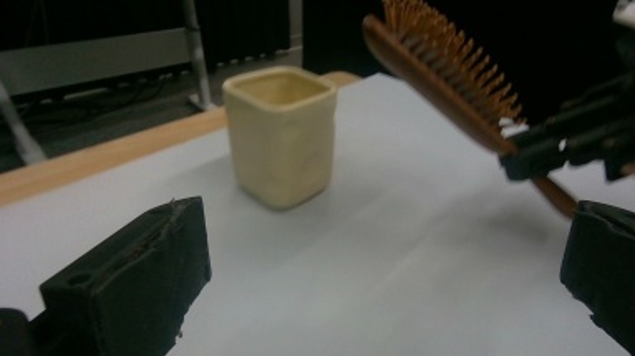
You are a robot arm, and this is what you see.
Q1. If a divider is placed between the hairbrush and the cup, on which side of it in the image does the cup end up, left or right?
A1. left

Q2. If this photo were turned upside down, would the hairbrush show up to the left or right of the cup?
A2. left

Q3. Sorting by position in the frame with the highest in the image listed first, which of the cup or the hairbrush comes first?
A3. the hairbrush

